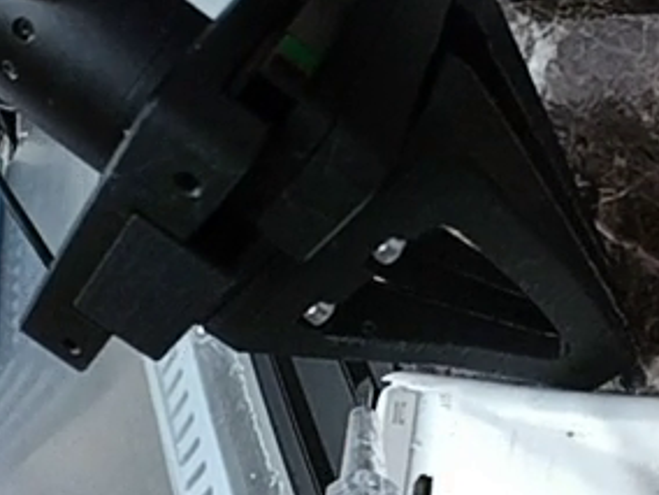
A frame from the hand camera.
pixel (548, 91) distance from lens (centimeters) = 19.1
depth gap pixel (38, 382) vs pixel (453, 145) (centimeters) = 35.6
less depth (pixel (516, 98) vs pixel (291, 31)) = pixel (291, 31)
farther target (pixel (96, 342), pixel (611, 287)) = pixel (611, 287)
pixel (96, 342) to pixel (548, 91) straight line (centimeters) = 12.8
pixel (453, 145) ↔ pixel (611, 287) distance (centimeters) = 5.9
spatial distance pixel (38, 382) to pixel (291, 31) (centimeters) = 42.2
